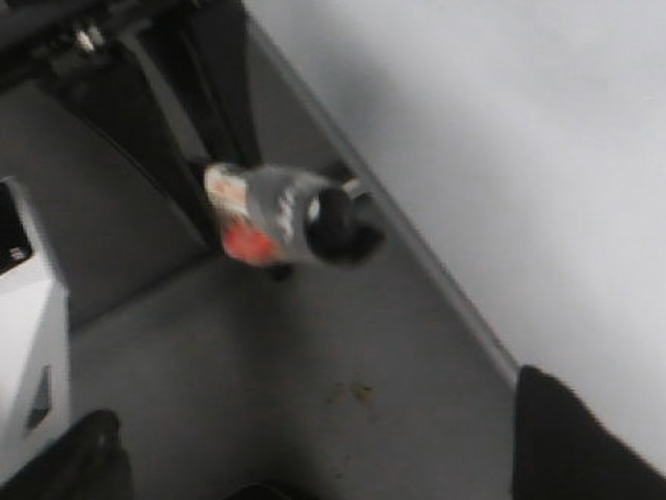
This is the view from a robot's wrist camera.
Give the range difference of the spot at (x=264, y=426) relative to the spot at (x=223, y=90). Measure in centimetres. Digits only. 103.9
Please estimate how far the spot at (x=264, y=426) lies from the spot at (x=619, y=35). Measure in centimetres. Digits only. 100.9
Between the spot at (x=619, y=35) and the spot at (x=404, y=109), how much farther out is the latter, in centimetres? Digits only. 17.2
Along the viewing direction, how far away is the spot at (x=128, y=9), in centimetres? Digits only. 21.6
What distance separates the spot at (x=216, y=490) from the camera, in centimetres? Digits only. 124.0
